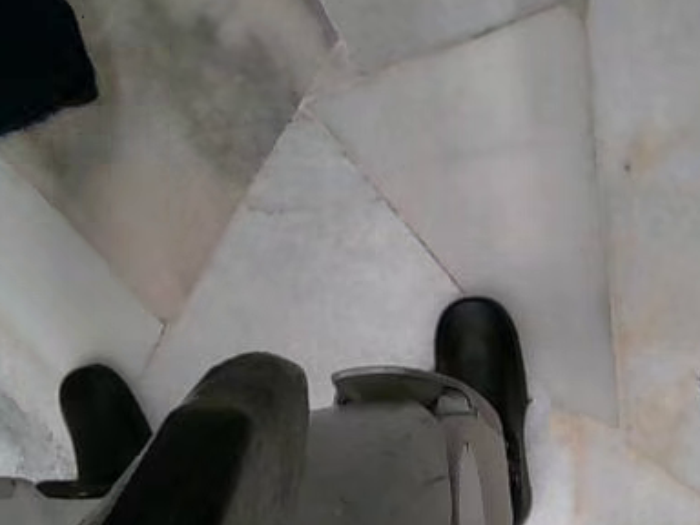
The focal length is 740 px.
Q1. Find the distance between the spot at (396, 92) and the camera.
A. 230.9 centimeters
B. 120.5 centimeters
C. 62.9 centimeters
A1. C

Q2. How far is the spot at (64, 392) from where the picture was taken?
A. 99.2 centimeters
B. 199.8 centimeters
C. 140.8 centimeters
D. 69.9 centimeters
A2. D

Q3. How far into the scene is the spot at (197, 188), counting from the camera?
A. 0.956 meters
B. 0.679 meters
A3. B

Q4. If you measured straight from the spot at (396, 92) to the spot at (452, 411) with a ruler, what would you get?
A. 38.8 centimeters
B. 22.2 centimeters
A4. A

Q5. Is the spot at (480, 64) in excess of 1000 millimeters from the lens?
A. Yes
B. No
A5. B

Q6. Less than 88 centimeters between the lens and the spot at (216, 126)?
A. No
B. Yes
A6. B

